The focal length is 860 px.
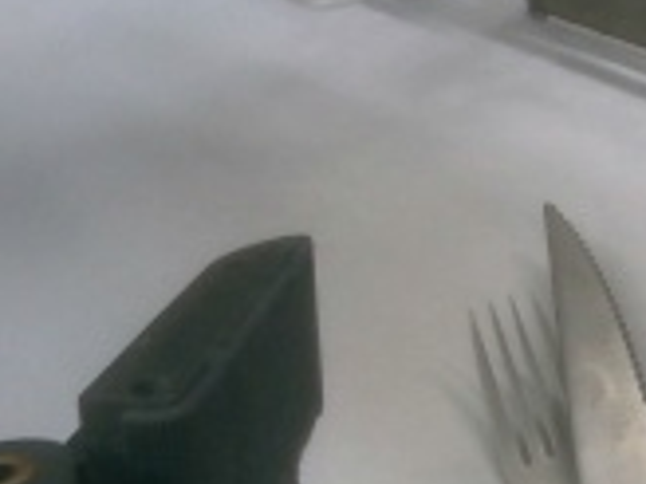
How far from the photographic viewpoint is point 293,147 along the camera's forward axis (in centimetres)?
32.6

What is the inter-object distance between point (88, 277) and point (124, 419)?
0.242 meters

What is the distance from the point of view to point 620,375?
0.190 m

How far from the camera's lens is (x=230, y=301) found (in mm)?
88

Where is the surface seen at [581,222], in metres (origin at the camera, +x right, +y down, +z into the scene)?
(0.079, -0.006, 0.253)

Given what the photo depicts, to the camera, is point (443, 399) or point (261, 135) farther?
point (261, 135)

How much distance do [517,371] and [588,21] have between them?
0.539 feet

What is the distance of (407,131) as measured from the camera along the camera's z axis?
0.313m

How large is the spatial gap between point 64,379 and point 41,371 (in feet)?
0.035

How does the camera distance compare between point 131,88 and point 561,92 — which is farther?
point 131,88

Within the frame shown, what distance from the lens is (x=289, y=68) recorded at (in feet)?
1.209

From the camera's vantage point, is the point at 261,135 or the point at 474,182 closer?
the point at 474,182

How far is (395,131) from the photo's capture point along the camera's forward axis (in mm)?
315

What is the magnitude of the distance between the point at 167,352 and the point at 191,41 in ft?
1.138

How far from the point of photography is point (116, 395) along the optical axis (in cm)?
7.4

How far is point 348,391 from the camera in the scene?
235 millimetres

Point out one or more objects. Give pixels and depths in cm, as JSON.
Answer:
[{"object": "metal knife", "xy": [608, 395], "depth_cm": 18.8}, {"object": "fork", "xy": [521, 430], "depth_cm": 20.8}]

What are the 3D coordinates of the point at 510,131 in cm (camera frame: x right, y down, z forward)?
(6.6, -3.9, 29.5)
